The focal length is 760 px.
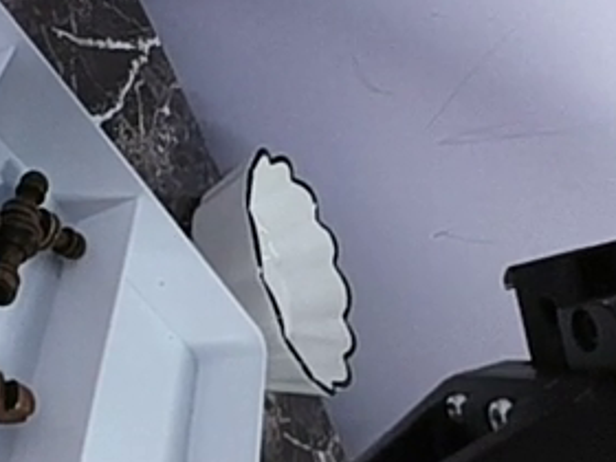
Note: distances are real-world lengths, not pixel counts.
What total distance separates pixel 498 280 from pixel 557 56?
0.550 ft

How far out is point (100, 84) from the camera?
36.0cm

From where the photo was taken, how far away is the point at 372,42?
0.50 meters

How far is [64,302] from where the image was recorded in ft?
0.87

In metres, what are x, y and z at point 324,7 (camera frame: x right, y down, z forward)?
(0.013, -0.151, 0.499)

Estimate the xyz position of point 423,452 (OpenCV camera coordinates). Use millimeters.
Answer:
(26, 47, 157)

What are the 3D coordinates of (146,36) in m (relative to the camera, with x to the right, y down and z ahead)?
(-0.093, -0.117, 0.432)

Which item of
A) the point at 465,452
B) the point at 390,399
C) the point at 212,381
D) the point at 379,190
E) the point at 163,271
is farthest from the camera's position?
the point at 390,399

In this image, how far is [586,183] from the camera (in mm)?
512

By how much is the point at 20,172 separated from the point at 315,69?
10.99 inches

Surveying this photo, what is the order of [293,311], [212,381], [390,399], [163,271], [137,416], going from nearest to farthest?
[137,416] < [163,271] < [212,381] < [293,311] < [390,399]

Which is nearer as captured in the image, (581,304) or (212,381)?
(581,304)

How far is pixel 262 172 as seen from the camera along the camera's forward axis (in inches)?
16.94

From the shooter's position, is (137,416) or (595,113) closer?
(137,416)

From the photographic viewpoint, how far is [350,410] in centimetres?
60.5

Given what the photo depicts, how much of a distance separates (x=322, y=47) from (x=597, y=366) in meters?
0.41

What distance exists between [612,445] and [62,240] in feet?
0.69

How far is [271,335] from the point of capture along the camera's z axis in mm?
365

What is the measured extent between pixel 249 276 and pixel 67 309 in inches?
4.54

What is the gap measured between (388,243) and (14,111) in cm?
33.8

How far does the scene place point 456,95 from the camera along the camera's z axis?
506 mm

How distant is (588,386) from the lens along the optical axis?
0.403ft

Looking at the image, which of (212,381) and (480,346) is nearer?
(212,381)
